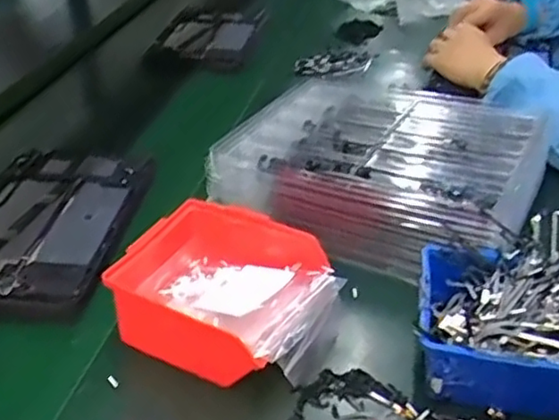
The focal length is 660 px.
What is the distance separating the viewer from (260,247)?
0.527 m

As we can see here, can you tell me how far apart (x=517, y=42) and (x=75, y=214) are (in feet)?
2.145

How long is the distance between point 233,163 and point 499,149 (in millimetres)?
242

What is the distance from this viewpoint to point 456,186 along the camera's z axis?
55.9cm

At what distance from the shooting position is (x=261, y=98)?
0.969 metres

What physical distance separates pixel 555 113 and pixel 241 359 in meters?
0.414

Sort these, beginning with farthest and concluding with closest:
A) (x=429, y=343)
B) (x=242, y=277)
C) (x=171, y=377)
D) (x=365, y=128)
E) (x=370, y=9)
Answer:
(x=370, y=9) → (x=365, y=128) → (x=242, y=277) → (x=171, y=377) → (x=429, y=343)

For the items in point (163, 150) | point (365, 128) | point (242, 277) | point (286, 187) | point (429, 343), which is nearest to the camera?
point (429, 343)

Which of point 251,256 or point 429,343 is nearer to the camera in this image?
point 429,343

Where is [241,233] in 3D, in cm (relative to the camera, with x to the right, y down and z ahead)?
(-3.1, 1.9, 53.2)

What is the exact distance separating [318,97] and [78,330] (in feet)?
1.200

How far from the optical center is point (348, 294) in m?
0.551

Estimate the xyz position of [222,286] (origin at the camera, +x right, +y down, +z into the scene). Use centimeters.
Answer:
(-4.5, 6.0, 50.9)

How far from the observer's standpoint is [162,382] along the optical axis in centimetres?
46.9

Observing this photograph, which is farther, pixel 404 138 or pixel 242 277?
pixel 404 138

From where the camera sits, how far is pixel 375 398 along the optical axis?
46.1 centimetres

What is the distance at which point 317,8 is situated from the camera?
1324 mm

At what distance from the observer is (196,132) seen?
88.0cm

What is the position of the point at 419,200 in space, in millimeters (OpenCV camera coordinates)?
(113, -7, 543)

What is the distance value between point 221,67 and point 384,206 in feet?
1.574

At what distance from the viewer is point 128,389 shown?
46.5 centimetres

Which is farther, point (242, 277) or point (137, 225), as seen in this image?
point (137, 225)

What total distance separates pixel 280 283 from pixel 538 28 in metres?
0.598
